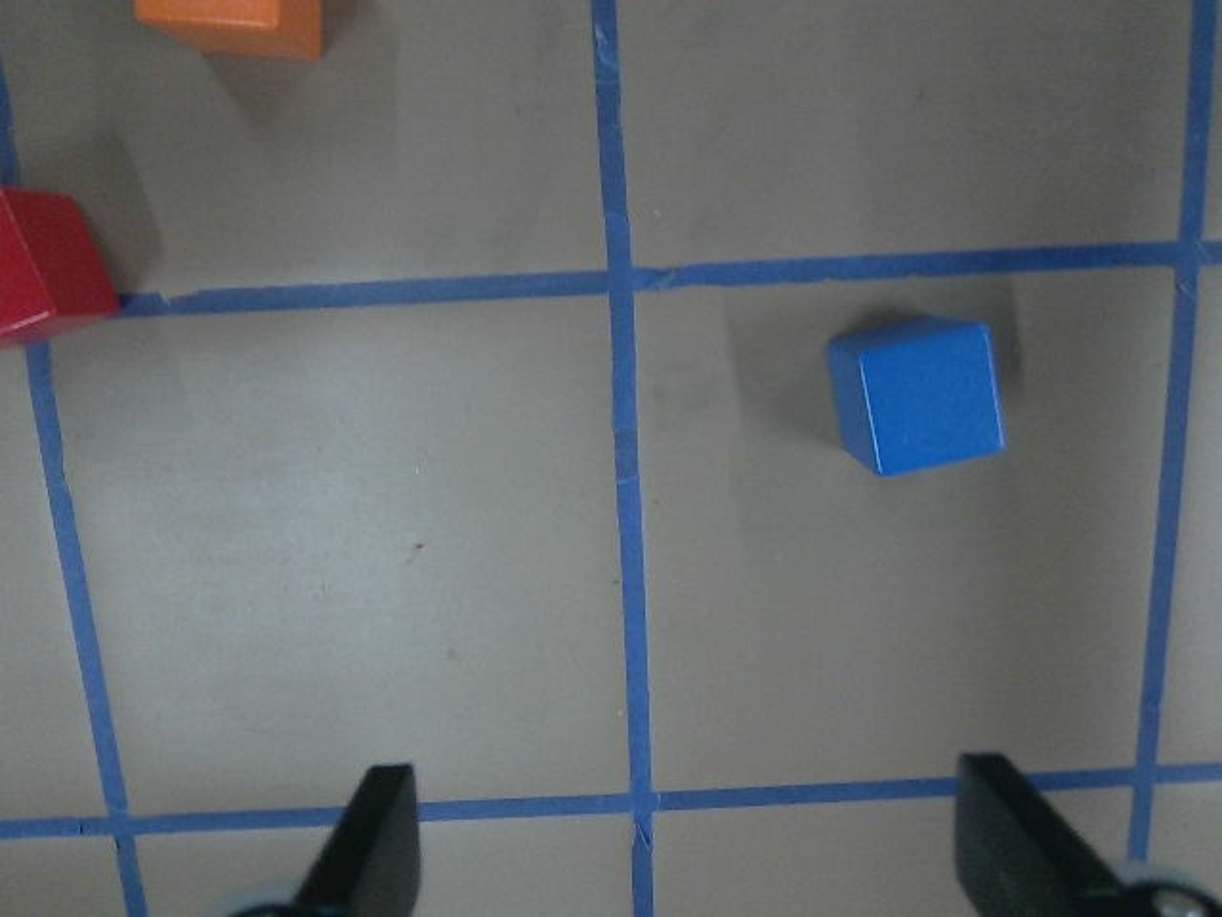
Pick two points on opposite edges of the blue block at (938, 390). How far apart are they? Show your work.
Physical size ≈ 6.1 cm
Edges: (838, 410), (996, 379)
Apparent size = √((996 - 838)² + (410 - 379)²) = 161 px
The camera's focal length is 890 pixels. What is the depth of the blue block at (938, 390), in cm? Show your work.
Distance from the camera = focal length · physical size / apparent size = 890 · 6.1 / 161 = 33.7 cm
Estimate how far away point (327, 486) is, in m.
0.384
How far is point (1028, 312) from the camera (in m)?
0.373
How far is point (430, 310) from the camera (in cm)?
36.9
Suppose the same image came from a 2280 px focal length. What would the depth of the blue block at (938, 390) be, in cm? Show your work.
Distance from the camera = focal length · physical size / apparent size = 2280 · 6.1 / 161 = 86.4 cm
